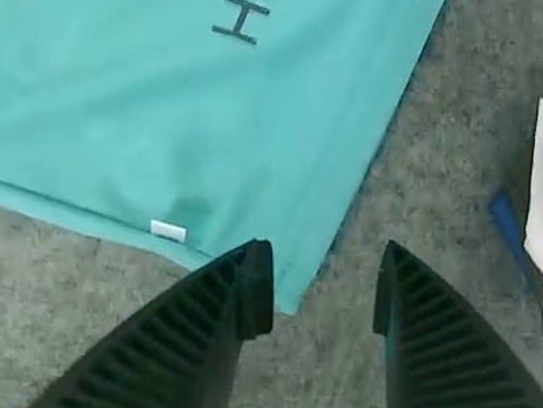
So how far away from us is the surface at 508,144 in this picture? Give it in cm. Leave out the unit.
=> 25.2
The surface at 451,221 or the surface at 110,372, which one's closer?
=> surface at 110,372
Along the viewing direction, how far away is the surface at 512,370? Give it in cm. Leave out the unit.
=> 9.3
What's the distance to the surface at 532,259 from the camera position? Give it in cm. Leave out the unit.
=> 22.9
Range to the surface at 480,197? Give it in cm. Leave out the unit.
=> 25.8
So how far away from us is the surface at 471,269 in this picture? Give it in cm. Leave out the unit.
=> 26.7
